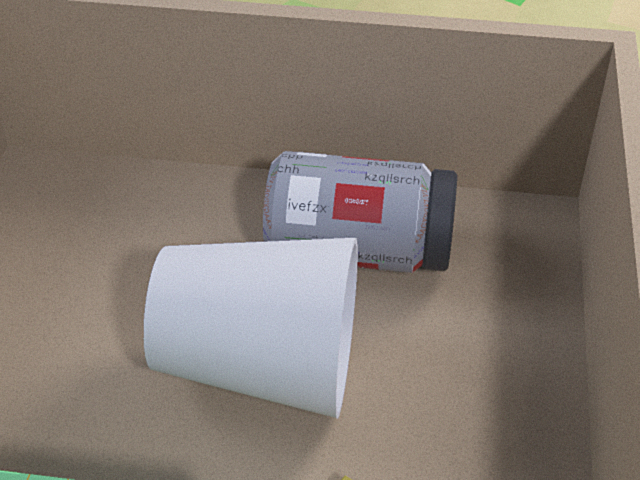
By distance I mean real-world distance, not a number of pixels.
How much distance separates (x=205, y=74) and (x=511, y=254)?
0.214 metres

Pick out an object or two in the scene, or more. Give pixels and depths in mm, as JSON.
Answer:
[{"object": "cup", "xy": [256, 318], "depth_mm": 508}]

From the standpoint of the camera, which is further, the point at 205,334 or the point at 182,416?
the point at 182,416

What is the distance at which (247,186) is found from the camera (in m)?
0.689

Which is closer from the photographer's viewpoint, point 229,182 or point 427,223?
point 427,223

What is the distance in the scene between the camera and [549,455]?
1.785 feet

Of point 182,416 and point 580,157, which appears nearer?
point 182,416

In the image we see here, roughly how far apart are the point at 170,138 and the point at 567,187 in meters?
0.254

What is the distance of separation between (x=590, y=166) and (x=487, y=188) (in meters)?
0.071

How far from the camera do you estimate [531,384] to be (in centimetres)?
57.6

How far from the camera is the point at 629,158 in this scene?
0.528 meters

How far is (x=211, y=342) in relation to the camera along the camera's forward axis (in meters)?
0.515

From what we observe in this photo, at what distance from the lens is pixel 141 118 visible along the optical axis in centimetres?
68.5

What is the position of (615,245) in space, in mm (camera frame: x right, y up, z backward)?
(146, -3, -533)

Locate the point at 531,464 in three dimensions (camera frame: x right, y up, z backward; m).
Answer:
(0.106, -0.113, -0.540)

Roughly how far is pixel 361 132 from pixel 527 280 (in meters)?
0.137

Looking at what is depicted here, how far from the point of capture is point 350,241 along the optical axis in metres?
0.531

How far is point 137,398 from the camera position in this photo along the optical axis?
569 millimetres
